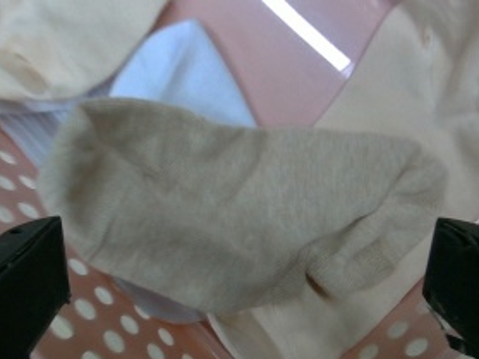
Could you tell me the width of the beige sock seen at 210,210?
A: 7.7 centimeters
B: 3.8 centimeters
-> A
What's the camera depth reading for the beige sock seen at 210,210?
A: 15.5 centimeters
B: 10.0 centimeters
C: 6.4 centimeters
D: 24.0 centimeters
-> A
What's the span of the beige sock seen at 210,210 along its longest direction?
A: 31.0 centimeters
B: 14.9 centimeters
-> B
